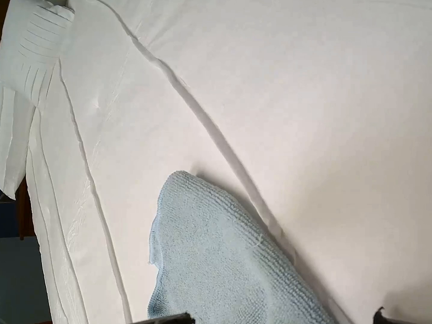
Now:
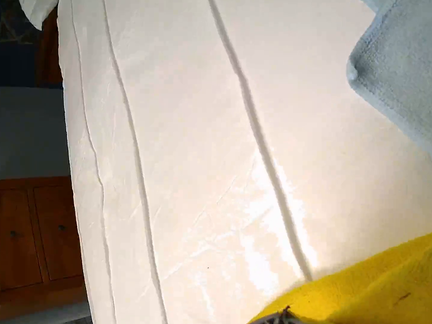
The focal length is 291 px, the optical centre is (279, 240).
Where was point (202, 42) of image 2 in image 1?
[106, 261]
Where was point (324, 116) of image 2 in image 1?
out of view
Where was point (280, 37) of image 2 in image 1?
[134, 272]
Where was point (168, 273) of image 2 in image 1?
out of view
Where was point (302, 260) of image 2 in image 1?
out of view
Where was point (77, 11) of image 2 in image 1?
[39, 192]
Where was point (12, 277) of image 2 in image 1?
out of view
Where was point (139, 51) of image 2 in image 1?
[79, 250]
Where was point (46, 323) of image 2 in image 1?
out of view
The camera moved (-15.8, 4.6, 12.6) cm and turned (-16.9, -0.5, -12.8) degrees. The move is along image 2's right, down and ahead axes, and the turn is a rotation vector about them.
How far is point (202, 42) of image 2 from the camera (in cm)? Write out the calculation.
Same point in image 1: (106, 261)
Lens distortion: too large to triangulate
Depth ≈ 25.7 cm
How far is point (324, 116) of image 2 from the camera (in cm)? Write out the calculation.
Same point in image 1: out of view, so can't triangulate
Depth ≈ 16.9 cm
